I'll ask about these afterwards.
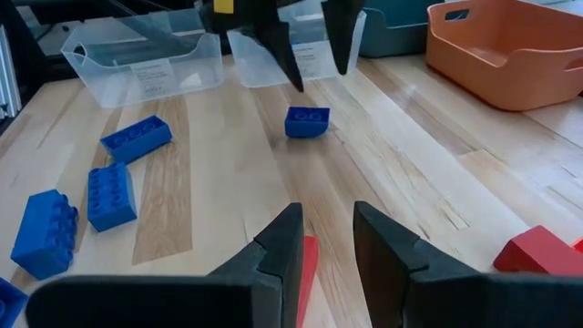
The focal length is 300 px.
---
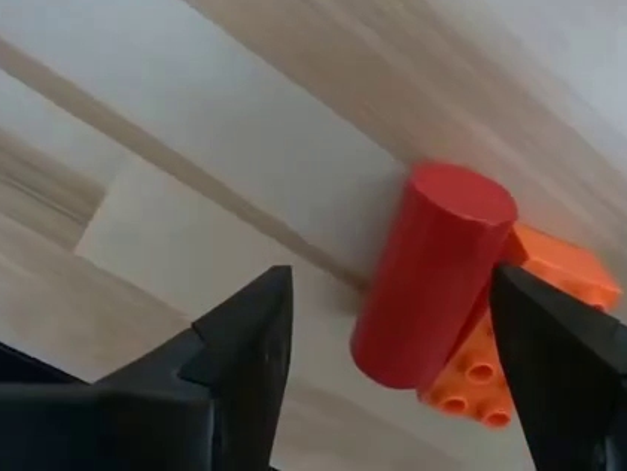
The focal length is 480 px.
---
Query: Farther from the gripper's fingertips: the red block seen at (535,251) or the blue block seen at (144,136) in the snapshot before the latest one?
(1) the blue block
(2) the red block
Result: 1
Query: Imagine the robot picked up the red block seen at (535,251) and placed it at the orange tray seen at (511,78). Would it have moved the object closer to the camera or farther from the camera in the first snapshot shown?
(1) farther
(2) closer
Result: 1
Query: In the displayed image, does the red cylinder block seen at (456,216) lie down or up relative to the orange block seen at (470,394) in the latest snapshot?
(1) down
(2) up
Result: 2
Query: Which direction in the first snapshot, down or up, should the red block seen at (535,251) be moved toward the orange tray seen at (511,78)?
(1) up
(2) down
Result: 1
